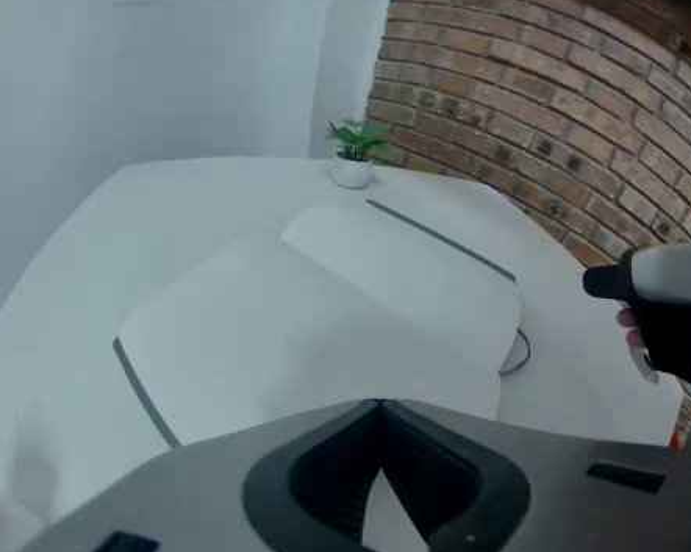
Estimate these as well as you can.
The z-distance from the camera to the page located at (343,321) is 0.159 m.
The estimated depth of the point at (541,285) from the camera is 0.237 m.
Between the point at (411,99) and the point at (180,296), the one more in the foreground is the point at (180,296).
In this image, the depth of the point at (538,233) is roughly 0.361 m.
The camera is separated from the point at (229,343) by 0.138 m.
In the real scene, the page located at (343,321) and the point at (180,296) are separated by 0.120 m, point to point.
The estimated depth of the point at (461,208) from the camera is 0.360 m.
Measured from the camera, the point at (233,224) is 0.239 m away.
